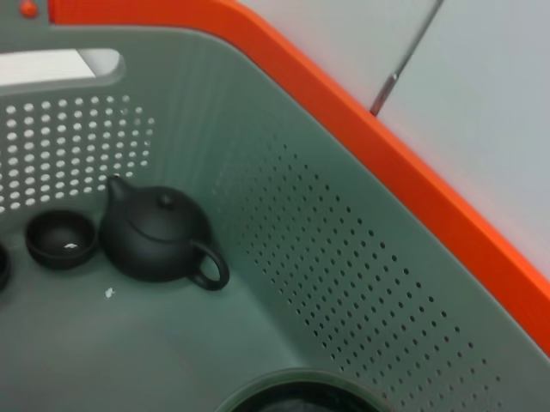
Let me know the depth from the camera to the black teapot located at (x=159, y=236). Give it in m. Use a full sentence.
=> The black teapot located at (x=159, y=236) is at a depth of 0.365 metres.
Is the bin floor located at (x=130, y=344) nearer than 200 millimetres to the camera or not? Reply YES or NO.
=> NO.
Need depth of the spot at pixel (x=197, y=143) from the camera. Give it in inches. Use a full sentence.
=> The estimated depth of the spot at pixel (x=197, y=143) from the camera is 15.1 inches.
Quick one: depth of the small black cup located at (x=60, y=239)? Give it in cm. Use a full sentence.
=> Relative to the camera, the small black cup located at (x=60, y=239) sits at a depth of 37.1 centimetres.
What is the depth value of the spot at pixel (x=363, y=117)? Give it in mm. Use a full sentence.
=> The spot at pixel (x=363, y=117) lies at roughly 289 millimetres from the camera.
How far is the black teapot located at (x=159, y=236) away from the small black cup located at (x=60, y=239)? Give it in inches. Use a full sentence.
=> The direct distance between the black teapot located at (x=159, y=236) and the small black cup located at (x=60, y=239) works out to 2.8 inches.
